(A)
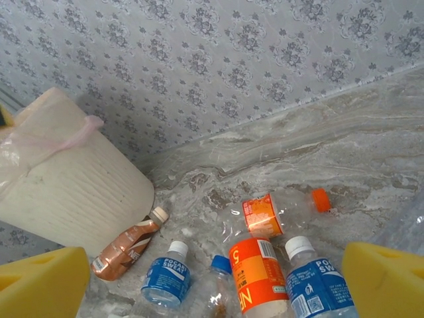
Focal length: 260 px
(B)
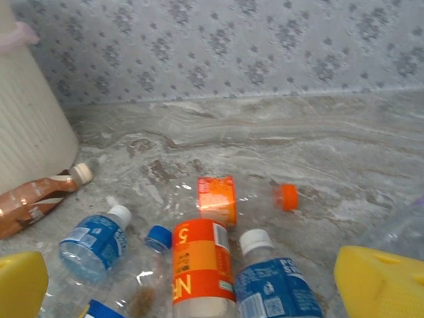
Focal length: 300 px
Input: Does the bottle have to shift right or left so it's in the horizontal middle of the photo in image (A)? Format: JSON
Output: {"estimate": "left"}
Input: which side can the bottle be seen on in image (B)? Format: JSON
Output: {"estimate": "left"}
